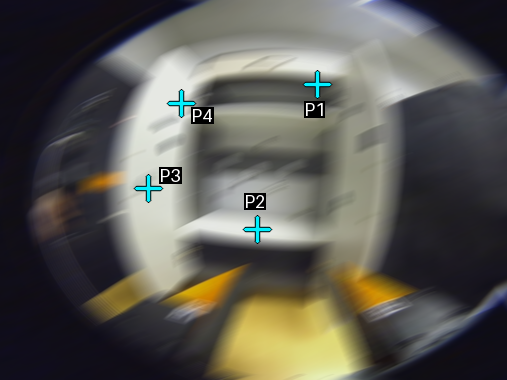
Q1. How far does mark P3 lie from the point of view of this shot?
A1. Roughly 39.2 cm

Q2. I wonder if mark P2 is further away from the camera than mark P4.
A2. Yes

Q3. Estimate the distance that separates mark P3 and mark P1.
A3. Roughly 67.4 cm

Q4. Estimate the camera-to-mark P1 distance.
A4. Roughly 47.9 cm

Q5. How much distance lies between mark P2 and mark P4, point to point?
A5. Roughly 54.5 cm

